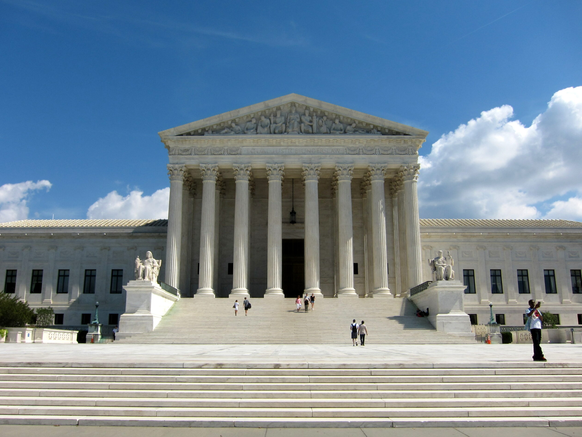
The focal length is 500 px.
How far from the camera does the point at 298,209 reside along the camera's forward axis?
5309 centimetres

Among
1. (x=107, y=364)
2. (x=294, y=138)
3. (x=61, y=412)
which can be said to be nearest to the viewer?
(x=61, y=412)

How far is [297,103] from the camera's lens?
152 ft

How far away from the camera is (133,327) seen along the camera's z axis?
3431 centimetres

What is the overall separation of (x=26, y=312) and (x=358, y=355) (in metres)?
33.2

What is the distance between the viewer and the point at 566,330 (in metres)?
33.9

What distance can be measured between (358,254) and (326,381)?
38.8m

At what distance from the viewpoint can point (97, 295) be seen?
1990 inches

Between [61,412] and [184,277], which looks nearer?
[61,412]

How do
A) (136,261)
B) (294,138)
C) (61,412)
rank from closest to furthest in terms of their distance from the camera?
1. (61,412)
2. (136,261)
3. (294,138)

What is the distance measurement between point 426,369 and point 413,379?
84cm

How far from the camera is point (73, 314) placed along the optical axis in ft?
164

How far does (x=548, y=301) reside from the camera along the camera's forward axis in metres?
51.3

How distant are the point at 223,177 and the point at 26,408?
128 ft

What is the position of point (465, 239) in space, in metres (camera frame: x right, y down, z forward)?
(18.43, 2.16, 52.86)

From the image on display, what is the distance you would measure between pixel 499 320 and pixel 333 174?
2257cm

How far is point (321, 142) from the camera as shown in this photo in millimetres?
45680

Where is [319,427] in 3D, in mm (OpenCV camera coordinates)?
(629, 4531, 10850)

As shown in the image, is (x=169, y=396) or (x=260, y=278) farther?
(x=260, y=278)

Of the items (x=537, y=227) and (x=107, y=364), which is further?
(x=537, y=227)

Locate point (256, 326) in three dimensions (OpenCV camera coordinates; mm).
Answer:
(-2396, 7452, 34507)

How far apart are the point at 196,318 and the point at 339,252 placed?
47.1 ft

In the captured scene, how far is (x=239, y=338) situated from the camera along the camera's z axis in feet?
105
